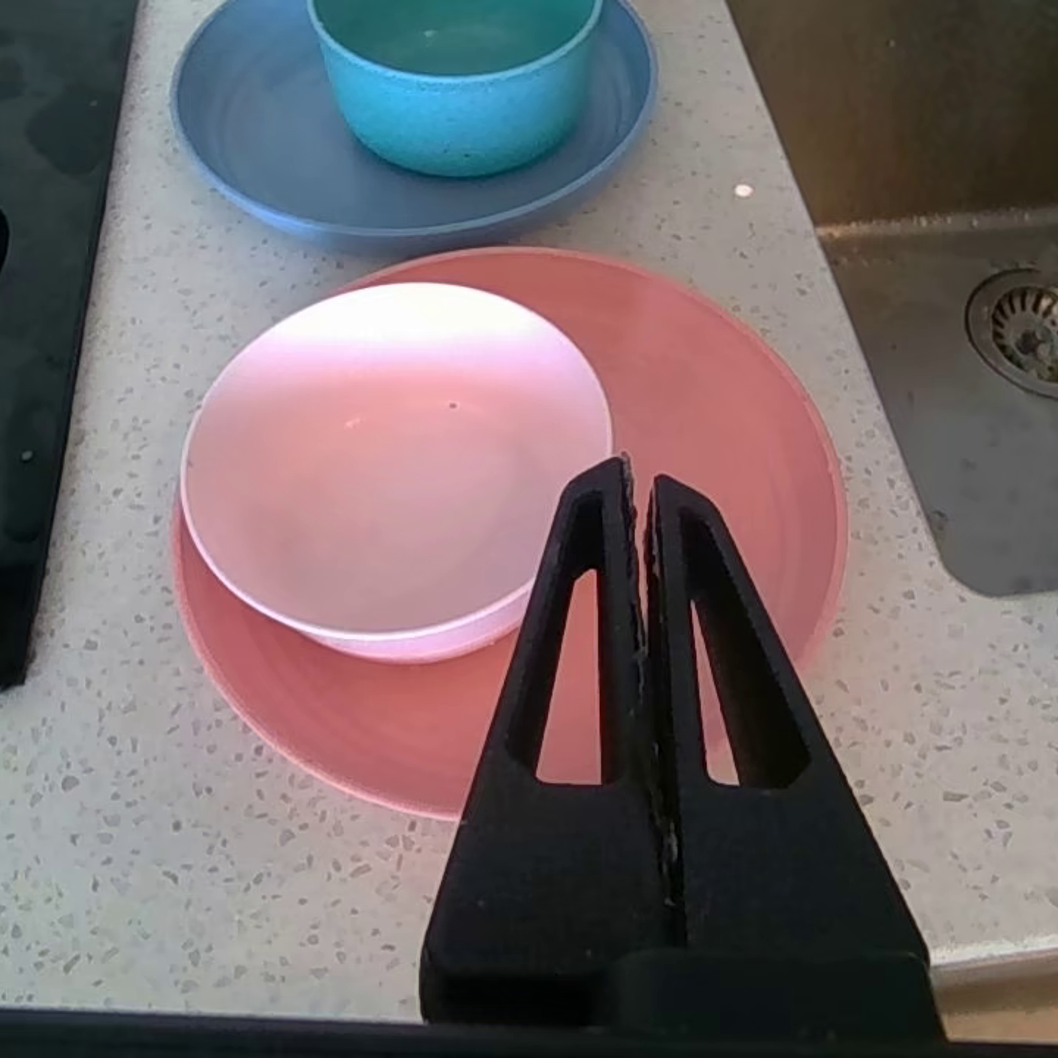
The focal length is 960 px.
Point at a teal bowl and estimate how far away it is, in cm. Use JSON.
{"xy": [503, 78], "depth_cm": 35.0}
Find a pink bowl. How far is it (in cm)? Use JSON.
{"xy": [397, 431], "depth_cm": 30.3}
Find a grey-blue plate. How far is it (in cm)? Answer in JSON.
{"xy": [287, 163], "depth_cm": 39.3}
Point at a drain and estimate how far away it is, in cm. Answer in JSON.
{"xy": [1057, 340], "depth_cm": 63.3}
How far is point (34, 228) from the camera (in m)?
0.381
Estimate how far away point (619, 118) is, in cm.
38.8
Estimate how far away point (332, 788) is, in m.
0.273
